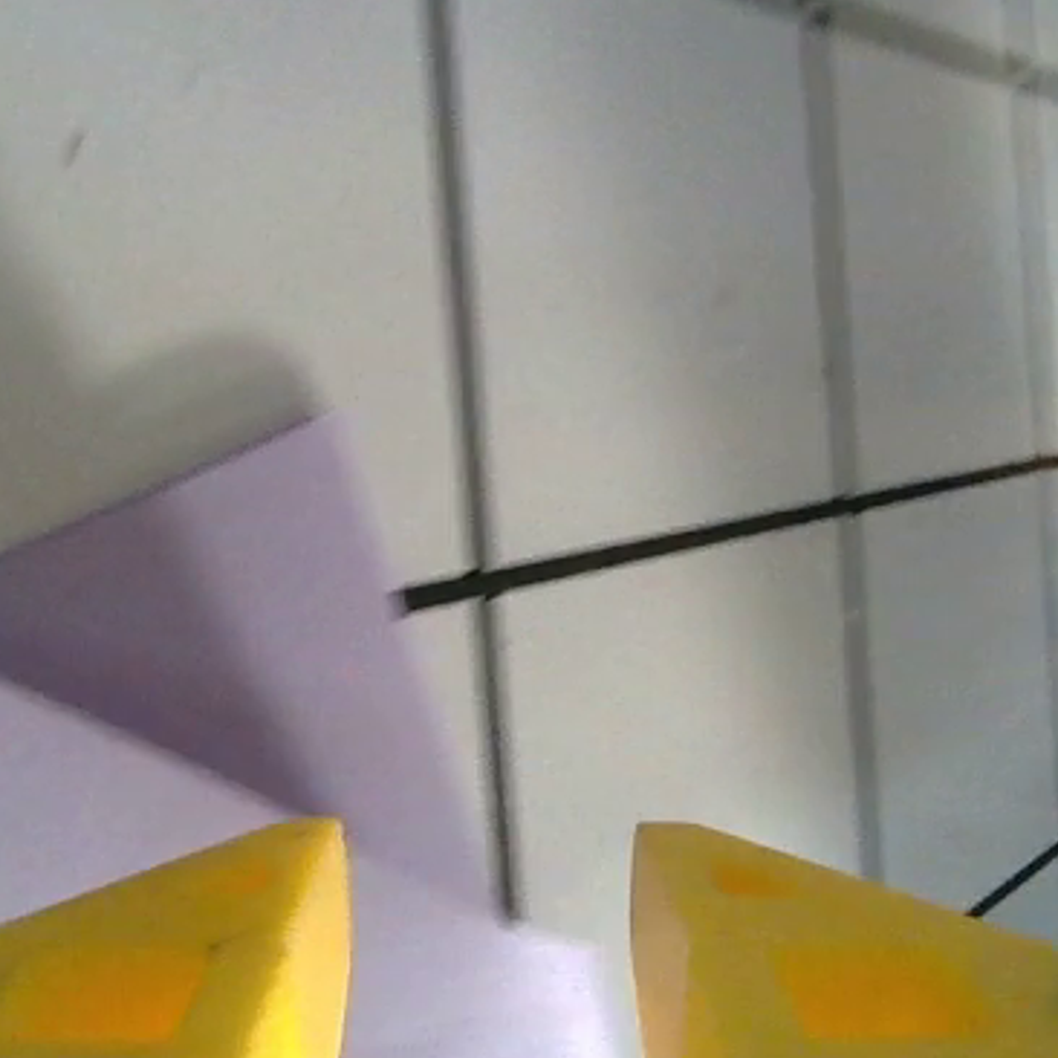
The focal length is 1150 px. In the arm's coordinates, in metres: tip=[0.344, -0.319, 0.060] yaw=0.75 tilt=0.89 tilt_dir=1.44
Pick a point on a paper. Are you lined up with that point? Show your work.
Paper: at (73, 729)
Where the gripper would land if lowered vertically: (173, 776)
Error right in the picture: about -0.012 m
Error up in the picture: about 0.007 m
Picture right, in the arm's axes = (cos(yaw), sin(yaw)) = (cos(0.75), sin(0.75)) = (0.732, 0.682)
Picture up, in the arm's axes = (-sin(yaw), cos(yaw)) = (-0.682, 0.732)
Move = error right * picture right + error up * picture up = -0.012 * (0.732, 0.682) + 0.007 * (-0.682, 0.732) = (-0.014, -0.003) m
New position = tip + move = (0.344, -0.319) + (-0.014, -0.003) = (0.330, -0.322) m
Length of the move = sqrt((-0.014)^2 + (-0.003)^2) = 0.014 m
Lined up (within 0.02 m)? 0.014 < 0.02, so yes
